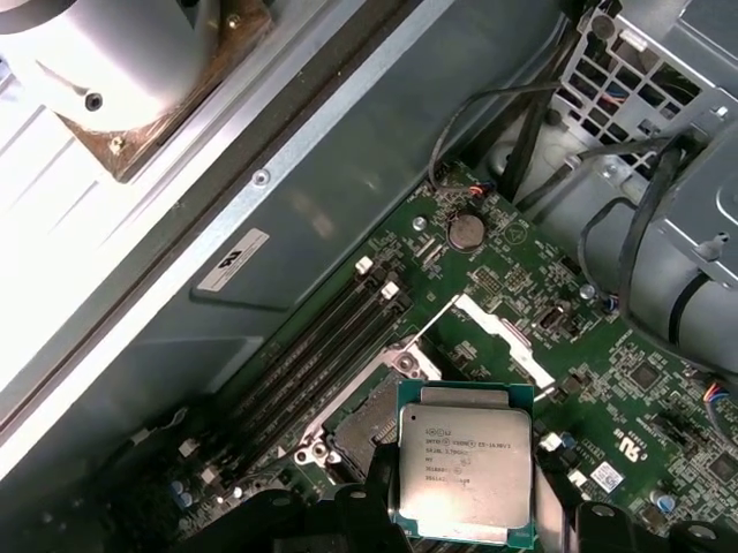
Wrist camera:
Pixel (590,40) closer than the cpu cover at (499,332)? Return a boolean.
True

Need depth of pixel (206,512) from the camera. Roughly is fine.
273 millimeters

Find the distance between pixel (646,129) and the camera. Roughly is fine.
223 millimeters

